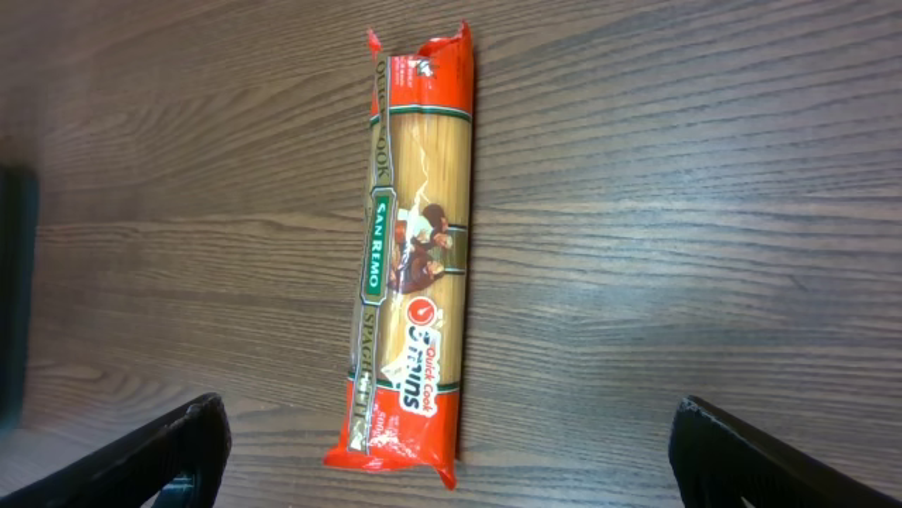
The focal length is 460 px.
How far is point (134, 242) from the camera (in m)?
0.48
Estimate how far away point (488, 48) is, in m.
0.33
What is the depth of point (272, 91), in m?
0.42
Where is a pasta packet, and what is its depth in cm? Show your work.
Pixel: (399, 429)
Endpoints: (390, 468), (411, 56)
Size in pixels = √((411 − 390)² + (468 − 56)²) = 413 px
True size ≈ 27.4 cm
Depth = focal length × true size / size in pixels = 460 × 27.4 / 413 = 30.5 cm
